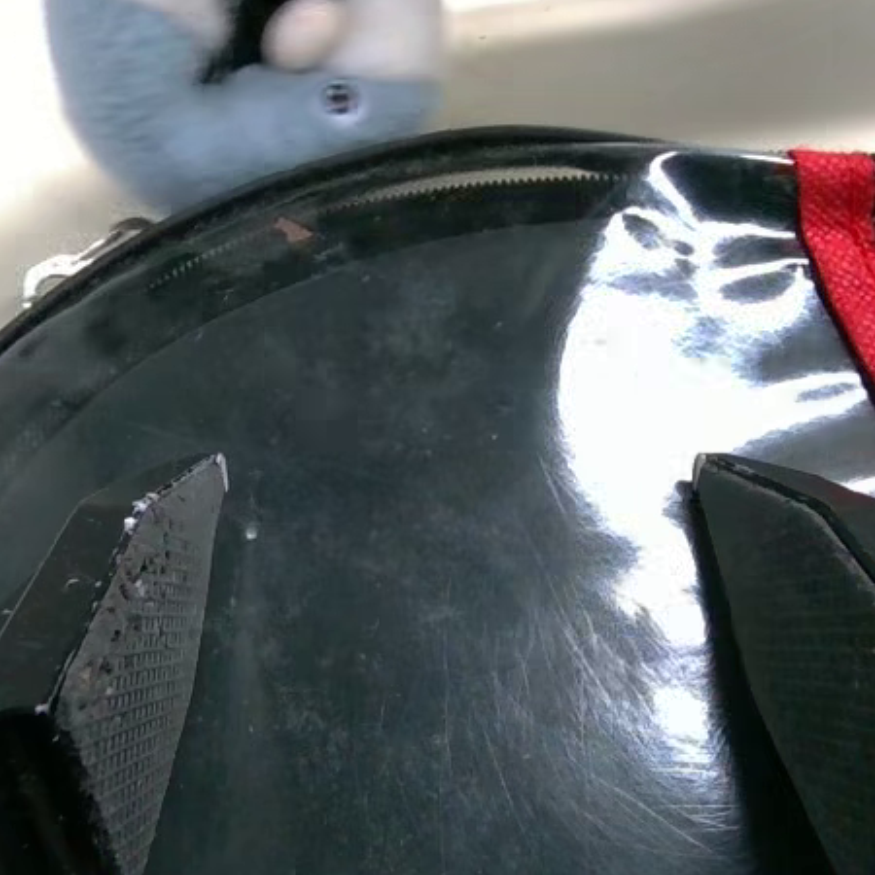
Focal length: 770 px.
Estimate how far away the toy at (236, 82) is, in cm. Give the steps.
Actual size ≈ 6.7 cm
Edge pixels: (59, 82), (438, 82)
Size in pixels = 438 − 59 = 379 px
Depth = focal length × actual size ÷ size in pixels = 770 × 6.7 ÷ 379 = 13.6 cm
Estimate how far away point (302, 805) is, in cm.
8.7
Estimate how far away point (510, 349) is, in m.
0.120
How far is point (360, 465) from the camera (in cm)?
11.3
